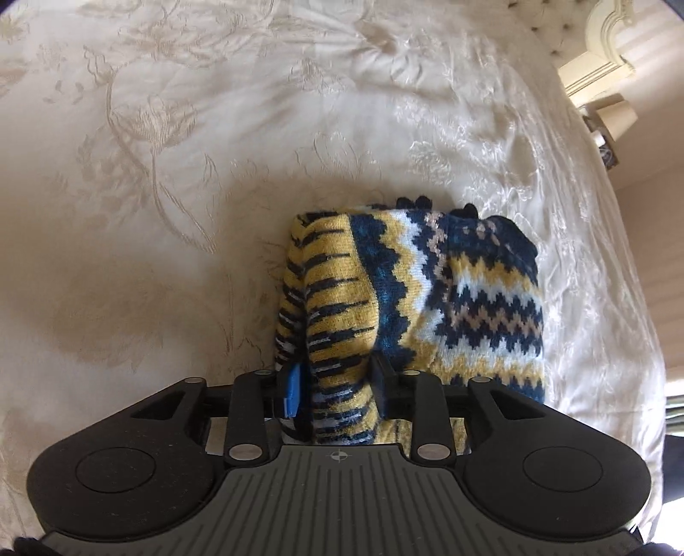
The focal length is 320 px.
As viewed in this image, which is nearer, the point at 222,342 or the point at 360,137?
the point at 222,342

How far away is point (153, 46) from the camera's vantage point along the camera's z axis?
14.4 centimetres

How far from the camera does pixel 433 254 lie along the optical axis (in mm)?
183

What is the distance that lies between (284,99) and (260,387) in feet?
0.612

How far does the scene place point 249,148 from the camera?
0.169 metres

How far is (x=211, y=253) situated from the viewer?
14.6 cm

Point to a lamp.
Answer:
[616, 117]

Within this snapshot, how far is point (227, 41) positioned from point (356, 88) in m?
0.114

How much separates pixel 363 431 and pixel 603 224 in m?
0.979

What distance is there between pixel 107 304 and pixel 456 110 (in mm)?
392

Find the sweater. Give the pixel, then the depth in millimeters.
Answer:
(427, 299), 173 millimeters

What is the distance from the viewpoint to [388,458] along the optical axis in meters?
0.060

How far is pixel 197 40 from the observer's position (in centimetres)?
16.4

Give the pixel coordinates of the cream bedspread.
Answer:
[170,170]

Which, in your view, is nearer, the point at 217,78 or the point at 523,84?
the point at 217,78

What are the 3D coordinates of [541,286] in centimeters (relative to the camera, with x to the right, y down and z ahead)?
(24.2, 0.1, 32.9)

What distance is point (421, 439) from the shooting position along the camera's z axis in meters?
0.065

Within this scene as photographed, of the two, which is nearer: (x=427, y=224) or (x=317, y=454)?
(x=317, y=454)

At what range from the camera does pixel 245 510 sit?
44mm

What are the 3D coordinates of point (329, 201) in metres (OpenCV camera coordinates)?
(-0.006, -0.052, 0.190)
